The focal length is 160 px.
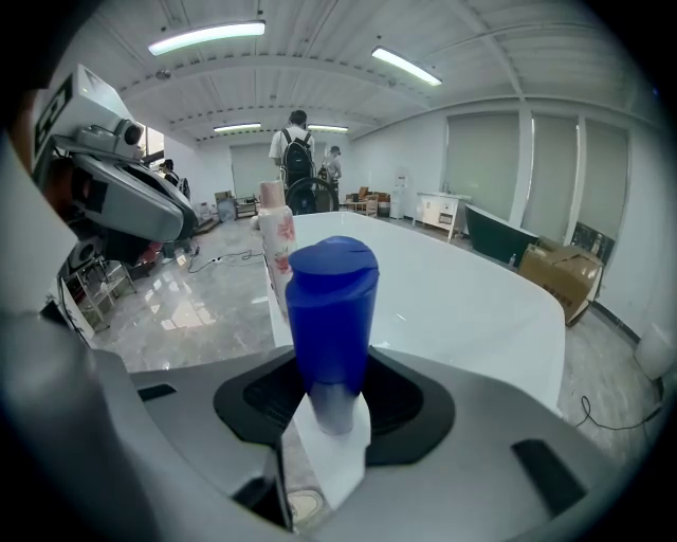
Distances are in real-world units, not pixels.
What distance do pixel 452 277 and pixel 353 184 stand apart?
20.616 ft

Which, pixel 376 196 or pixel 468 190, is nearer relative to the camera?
pixel 468 190

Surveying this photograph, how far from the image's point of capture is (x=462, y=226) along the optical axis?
2.790 meters

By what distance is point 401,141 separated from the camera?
358.4 centimetres

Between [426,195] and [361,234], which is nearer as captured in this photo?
[361,234]

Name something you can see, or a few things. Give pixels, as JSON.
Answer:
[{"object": "blue-capped bottle", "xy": [332, 313]}]

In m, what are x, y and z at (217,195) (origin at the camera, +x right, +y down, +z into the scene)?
(-4.359, -2.617, 4.635)

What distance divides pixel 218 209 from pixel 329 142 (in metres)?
4.557

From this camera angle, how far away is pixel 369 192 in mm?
5357

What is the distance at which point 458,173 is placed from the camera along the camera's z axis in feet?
8.758

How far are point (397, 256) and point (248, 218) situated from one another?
17.909 ft

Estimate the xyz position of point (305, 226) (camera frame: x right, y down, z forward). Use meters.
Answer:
(-0.272, -0.341, 1.253)

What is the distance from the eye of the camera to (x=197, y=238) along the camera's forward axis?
301.9cm

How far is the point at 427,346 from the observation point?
0.622m

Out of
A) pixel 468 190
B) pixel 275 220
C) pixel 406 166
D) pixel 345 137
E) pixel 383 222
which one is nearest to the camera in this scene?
pixel 275 220

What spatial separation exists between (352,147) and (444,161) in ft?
12.457

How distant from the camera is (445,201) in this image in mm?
2636

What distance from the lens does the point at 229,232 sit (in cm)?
328.5
